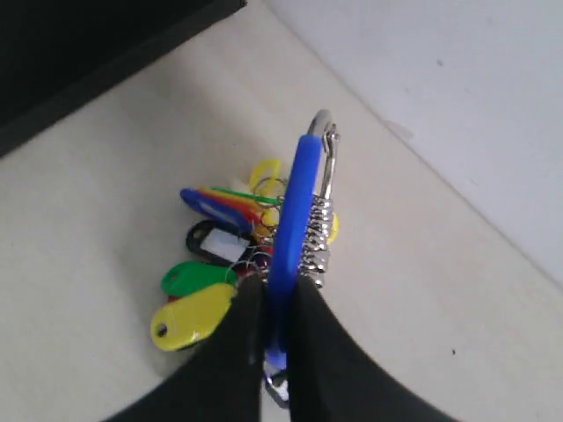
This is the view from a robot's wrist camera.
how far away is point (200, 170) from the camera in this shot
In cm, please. 26.2
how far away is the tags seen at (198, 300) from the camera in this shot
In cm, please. 21.3
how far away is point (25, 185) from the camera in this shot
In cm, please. 23.6
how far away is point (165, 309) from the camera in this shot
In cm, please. 21.6
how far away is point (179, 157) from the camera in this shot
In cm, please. 26.2
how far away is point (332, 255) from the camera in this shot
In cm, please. 26.0
